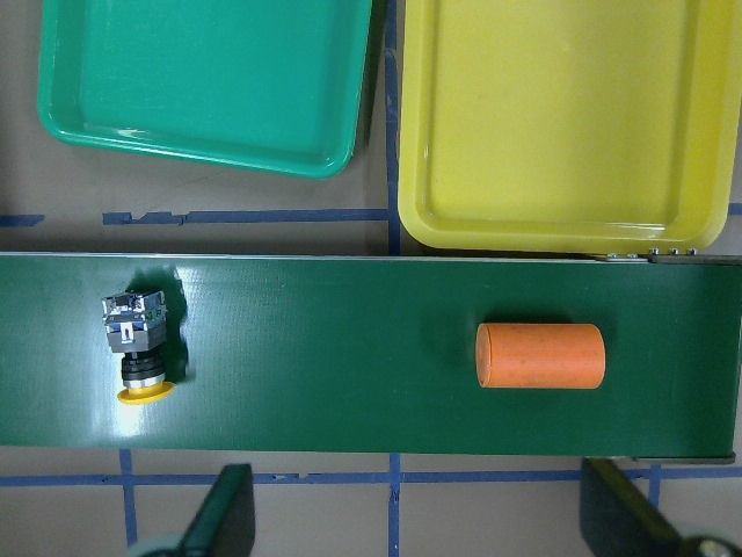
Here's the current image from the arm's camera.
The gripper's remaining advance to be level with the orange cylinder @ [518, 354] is 8.3 in.
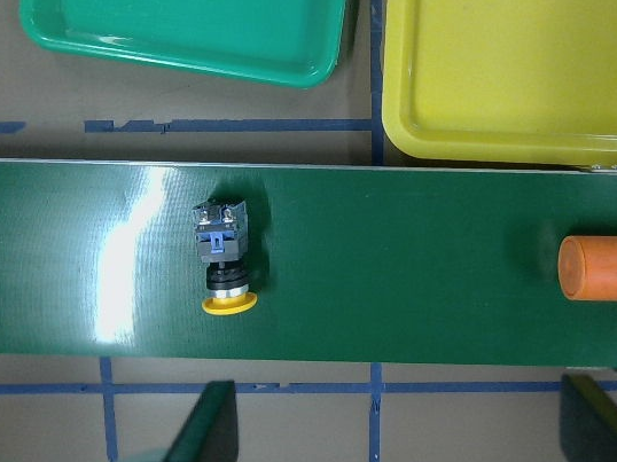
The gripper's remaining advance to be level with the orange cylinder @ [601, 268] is 8.1 in.
